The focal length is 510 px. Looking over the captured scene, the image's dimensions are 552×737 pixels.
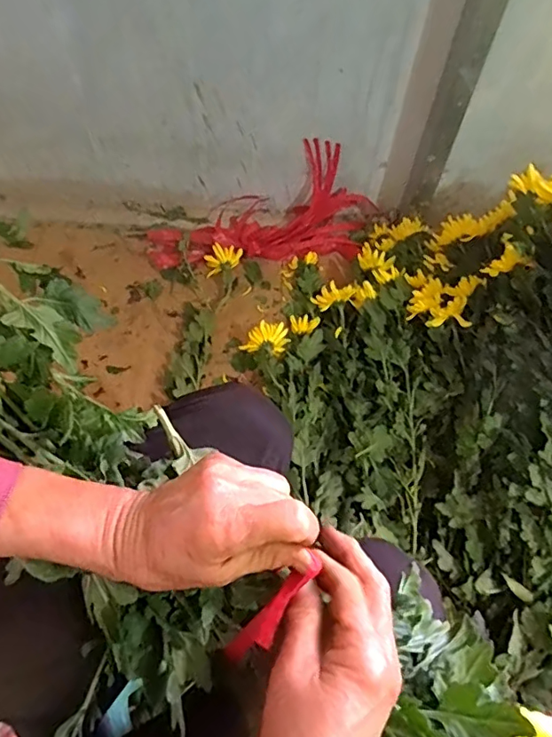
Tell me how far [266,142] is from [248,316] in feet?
1.03

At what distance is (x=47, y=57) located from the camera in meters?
0.82

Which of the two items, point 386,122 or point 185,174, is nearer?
point 386,122

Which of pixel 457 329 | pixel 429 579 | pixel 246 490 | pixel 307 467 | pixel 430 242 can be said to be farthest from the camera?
pixel 430 242

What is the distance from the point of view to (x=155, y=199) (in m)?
1.01

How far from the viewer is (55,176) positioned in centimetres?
99.0

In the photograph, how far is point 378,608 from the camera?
0.30 metres

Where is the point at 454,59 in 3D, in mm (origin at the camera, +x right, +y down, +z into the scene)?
(268, -463, 758)

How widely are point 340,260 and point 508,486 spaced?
1.783 ft

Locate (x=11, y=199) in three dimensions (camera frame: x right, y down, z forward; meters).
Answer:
(-0.524, -0.335, 1.003)

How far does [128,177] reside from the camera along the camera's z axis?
98.4 centimetres

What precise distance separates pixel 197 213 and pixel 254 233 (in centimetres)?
13.1

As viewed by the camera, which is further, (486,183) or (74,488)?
(486,183)

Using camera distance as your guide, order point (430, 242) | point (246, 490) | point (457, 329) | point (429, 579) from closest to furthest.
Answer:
point (246, 490) < point (429, 579) < point (457, 329) < point (430, 242)

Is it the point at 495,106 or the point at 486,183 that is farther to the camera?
the point at 486,183

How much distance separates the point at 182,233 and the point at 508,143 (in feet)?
2.01

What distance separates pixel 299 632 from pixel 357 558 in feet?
0.20

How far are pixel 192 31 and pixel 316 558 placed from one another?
2.645ft

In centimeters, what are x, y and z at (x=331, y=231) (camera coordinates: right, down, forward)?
(11.1, -27.4, 101.2)

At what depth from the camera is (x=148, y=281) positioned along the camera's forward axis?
0.97 m

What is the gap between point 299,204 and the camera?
1027 millimetres

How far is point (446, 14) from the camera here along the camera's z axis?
2.397ft

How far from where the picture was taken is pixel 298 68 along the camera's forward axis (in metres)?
0.81
